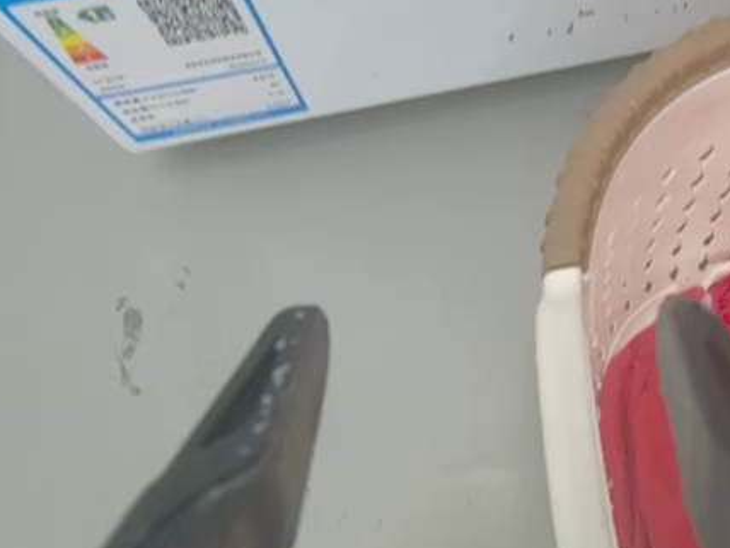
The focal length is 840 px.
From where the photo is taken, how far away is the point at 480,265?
14.34 inches

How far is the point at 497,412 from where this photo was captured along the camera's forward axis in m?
0.344

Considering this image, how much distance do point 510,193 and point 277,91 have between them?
10.8 centimetres

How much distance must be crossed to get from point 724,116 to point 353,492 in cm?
20.9

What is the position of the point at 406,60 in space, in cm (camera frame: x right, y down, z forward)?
(1.7, -8.5, 33.2)

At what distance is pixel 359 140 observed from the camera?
39.6cm

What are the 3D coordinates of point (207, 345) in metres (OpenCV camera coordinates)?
(-0.068, 0.031, 0.386)

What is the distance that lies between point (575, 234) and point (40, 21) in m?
0.196

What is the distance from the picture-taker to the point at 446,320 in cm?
36.1

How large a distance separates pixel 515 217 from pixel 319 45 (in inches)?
4.43

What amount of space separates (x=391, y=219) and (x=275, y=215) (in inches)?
2.13

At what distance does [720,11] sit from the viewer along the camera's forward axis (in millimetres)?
308

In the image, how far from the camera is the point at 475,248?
367 mm

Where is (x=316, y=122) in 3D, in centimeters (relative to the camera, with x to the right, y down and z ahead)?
(-2.2, -7.2, 40.4)

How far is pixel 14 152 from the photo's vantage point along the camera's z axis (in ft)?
1.447

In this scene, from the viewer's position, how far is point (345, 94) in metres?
0.353

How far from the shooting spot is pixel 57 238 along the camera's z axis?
1.381 feet
